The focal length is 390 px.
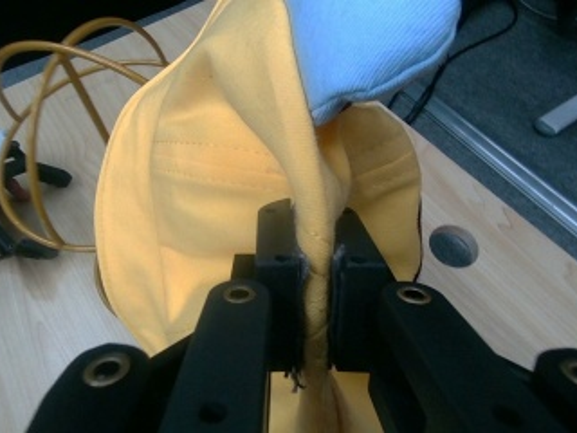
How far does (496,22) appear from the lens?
1549mm

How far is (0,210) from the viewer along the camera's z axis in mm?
393

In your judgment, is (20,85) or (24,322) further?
(20,85)

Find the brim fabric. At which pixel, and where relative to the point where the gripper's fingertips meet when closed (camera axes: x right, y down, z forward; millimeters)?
(316,271), offset (4, 6, -26)

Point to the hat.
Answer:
(190, 181)

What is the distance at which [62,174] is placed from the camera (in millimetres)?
435

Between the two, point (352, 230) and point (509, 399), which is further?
point (352, 230)

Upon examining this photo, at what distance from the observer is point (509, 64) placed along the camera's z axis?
1429 millimetres

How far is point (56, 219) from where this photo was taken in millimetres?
438

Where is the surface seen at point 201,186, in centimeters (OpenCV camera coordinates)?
(-3.1, -1.0, 13.5)

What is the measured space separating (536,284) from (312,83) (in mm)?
407

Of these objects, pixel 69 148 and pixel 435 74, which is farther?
pixel 435 74

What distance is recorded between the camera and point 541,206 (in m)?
1.13

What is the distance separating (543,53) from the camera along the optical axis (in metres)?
1.46

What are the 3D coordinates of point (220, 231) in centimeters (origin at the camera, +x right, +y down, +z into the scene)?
(-2.4, 0.5, 13.5)

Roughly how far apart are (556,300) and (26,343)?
513mm

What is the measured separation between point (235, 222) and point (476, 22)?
176.8 cm

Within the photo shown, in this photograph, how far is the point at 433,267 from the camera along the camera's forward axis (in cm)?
40.8

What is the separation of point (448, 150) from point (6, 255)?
118.1 cm
